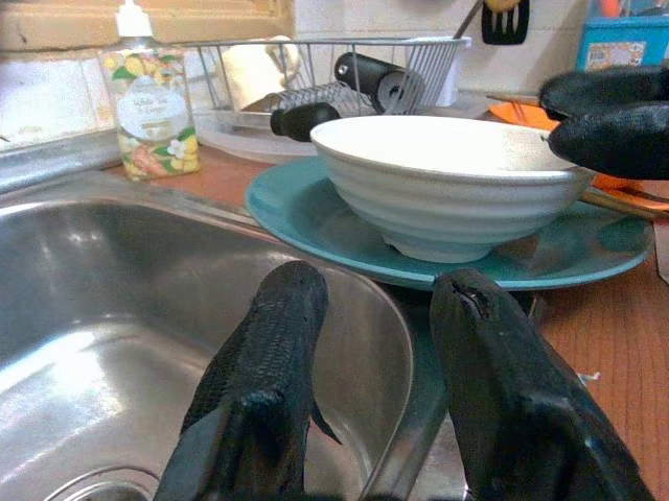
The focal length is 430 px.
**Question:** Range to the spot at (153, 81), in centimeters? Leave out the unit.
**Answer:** 38

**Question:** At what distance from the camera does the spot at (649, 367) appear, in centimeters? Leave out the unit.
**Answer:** 17

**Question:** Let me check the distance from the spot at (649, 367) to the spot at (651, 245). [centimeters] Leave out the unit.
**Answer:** 6

